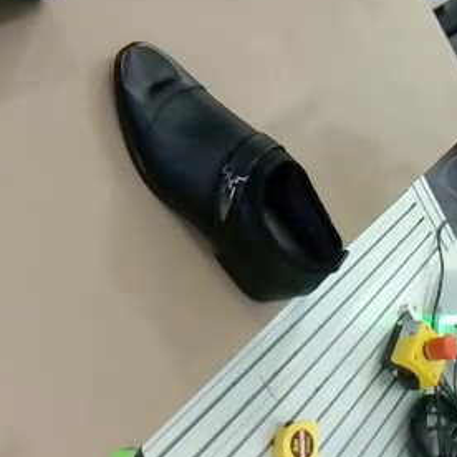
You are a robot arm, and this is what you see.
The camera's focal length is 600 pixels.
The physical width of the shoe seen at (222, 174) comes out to 10.0 cm.
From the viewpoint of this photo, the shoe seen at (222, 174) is 48.8 cm away.
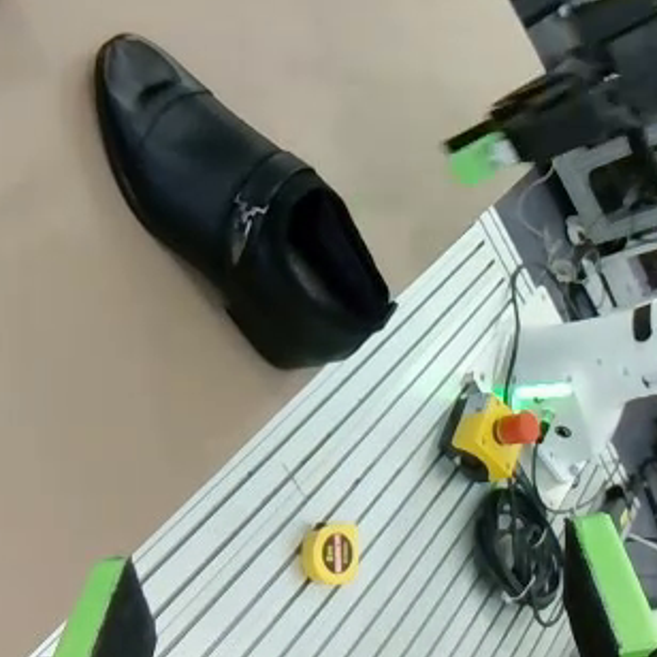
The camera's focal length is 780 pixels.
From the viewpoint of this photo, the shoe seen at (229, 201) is 49.0 cm away.
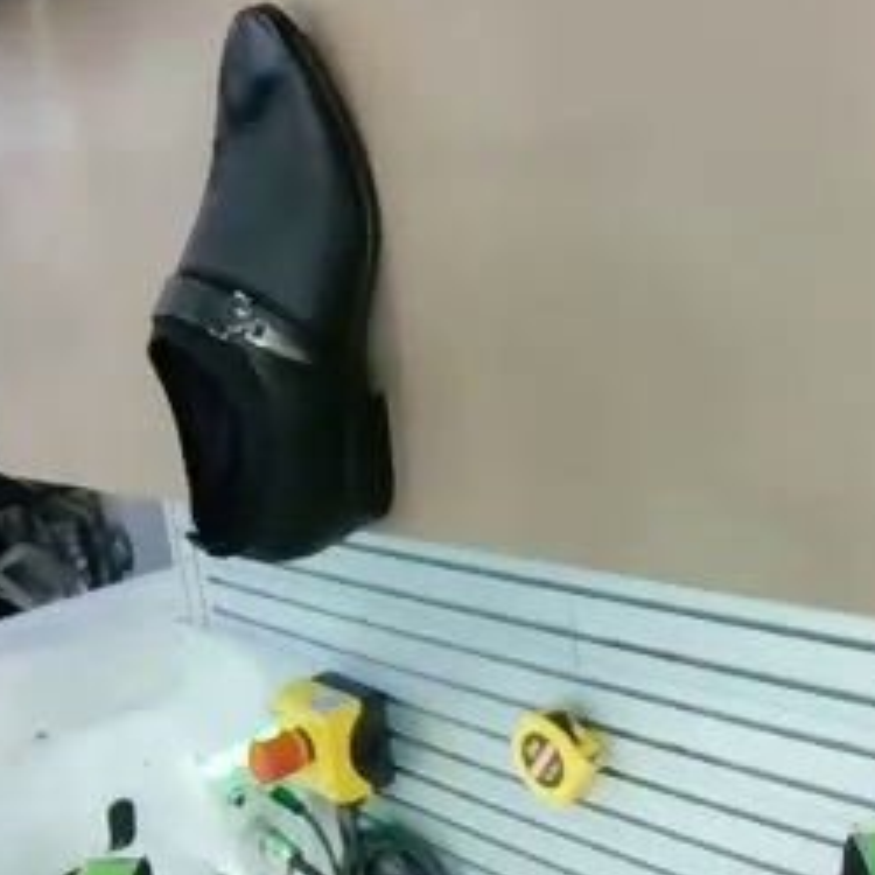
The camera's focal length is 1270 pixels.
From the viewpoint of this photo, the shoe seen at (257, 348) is 58.5 cm away.
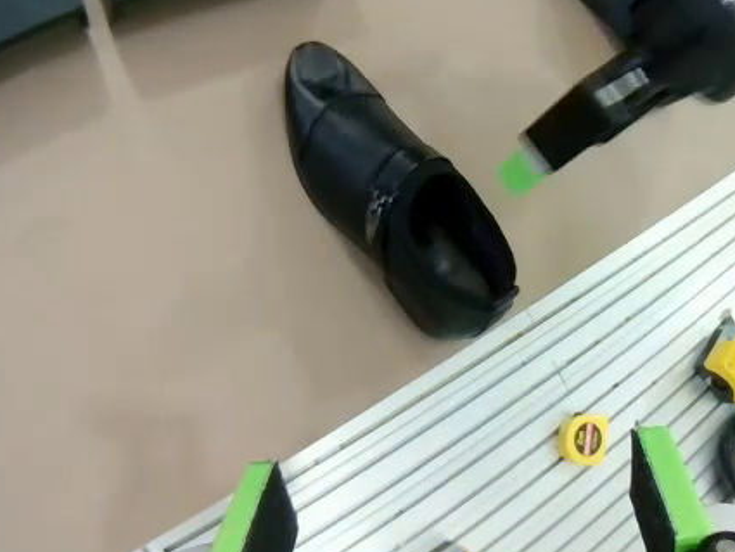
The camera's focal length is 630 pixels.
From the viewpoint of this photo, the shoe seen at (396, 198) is 43.7 cm away.
